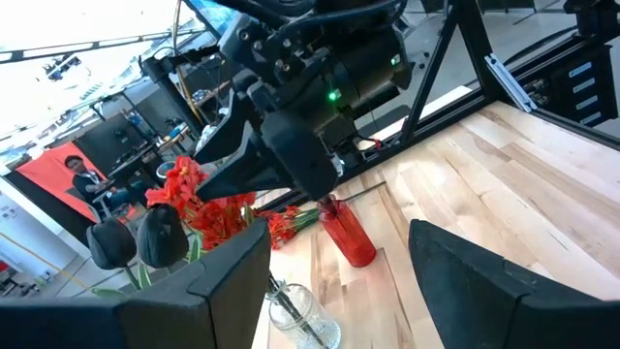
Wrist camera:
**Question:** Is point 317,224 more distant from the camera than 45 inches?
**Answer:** Nope

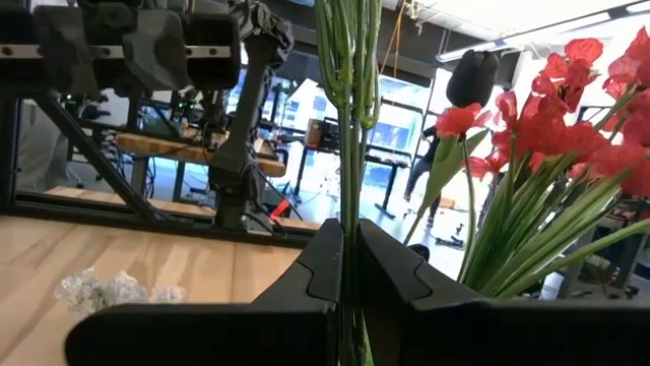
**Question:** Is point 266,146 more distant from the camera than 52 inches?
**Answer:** Yep

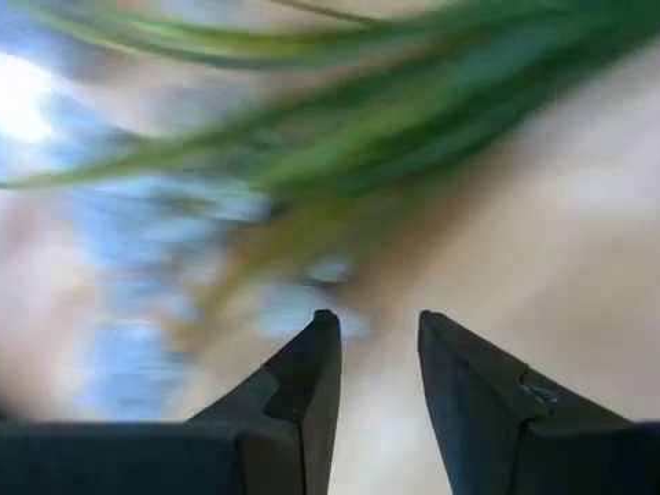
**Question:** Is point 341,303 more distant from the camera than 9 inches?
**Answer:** Nope

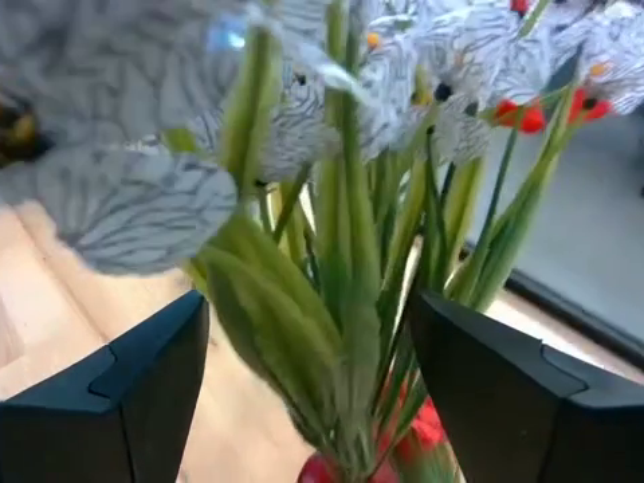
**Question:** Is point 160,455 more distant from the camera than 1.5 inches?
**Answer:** Yep

